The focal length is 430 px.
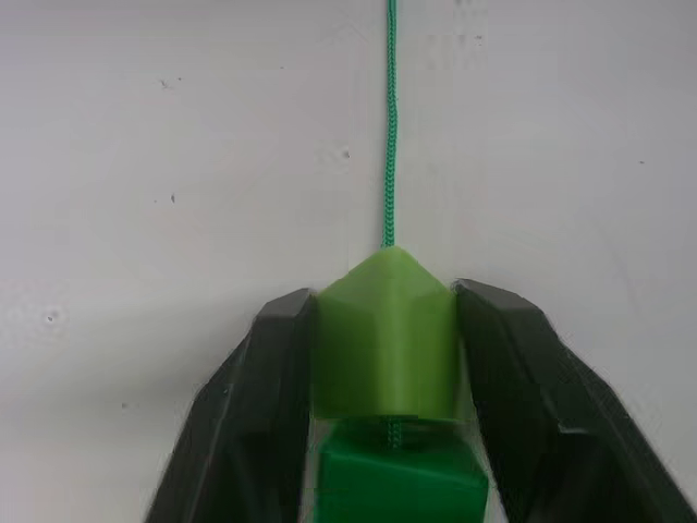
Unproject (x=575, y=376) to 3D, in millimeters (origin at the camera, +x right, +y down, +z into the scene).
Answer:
(33, 17, 63)

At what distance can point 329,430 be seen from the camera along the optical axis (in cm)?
8.9

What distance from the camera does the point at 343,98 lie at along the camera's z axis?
11.3 cm

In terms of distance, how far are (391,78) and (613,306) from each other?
78mm

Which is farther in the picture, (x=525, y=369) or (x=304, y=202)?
(x=304, y=202)

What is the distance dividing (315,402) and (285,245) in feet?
0.13

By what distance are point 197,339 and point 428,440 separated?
0.06 metres

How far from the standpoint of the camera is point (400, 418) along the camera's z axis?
79mm

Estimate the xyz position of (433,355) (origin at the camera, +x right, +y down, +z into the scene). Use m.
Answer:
(0.016, 0.018, 0.083)

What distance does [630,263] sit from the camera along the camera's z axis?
0.321ft

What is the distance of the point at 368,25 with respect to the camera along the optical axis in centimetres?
11.7

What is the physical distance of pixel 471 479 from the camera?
73mm

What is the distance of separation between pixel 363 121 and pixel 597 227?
0.06m

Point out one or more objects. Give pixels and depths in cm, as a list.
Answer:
- dark green block [396,478]: 7.6 cm
- light green block [383,338]: 7.9 cm

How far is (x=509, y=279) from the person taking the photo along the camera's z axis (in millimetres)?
100

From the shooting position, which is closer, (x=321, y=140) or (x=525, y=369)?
(x=525, y=369)

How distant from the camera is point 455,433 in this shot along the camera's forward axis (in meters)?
0.09
